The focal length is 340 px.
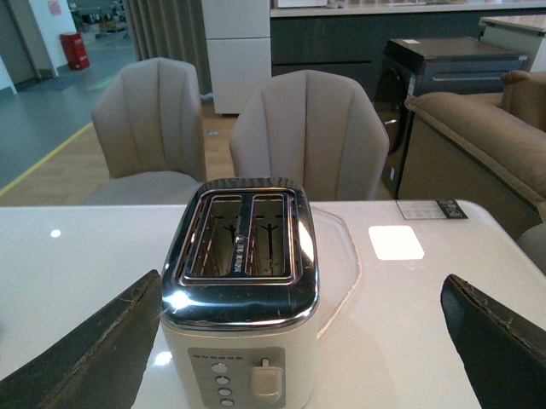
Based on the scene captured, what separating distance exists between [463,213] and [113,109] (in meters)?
1.31

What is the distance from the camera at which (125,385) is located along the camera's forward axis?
0.08 metres

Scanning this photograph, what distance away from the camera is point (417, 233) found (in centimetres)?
67.7

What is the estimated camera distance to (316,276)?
12.70 inches

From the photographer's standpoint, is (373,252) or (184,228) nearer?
(184,228)

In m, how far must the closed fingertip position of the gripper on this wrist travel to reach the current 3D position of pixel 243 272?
0.23

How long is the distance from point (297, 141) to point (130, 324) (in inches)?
42.46

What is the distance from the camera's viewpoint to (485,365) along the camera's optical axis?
0.269 feet

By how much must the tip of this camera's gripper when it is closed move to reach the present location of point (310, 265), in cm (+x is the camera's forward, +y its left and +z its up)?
(23.2, -2.9, -3.3)

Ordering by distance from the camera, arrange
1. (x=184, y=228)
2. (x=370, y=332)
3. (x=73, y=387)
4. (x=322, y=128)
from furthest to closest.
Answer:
(x=322, y=128), (x=370, y=332), (x=184, y=228), (x=73, y=387)

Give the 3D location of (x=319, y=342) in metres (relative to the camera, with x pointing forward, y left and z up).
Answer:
(0.475, -0.065, -0.188)

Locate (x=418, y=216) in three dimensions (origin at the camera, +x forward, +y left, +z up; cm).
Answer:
(71.9, -30.9, -1.6)

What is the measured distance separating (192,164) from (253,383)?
124.0 centimetres

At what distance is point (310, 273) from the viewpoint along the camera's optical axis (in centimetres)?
32.1

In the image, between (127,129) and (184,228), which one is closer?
(184,228)

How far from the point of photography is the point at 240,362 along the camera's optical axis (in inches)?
11.69

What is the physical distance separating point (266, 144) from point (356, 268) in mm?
620

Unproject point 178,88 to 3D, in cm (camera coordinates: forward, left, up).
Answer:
(132.2, 36.9, 47.1)

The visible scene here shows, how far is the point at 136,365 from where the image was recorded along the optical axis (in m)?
0.09

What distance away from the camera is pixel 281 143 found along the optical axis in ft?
3.65

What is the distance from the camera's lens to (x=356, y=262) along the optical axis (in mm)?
607

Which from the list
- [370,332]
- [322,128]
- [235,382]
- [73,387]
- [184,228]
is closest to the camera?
[73,387]

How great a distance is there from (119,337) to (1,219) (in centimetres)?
88.3

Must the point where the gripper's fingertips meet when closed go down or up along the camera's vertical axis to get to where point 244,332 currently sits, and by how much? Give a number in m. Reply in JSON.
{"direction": "down", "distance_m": 0.080}

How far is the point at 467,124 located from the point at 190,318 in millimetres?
1429

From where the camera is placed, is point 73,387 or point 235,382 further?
point 235,382

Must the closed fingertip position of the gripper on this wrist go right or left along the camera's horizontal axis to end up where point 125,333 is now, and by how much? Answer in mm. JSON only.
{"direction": "left", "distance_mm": 42}
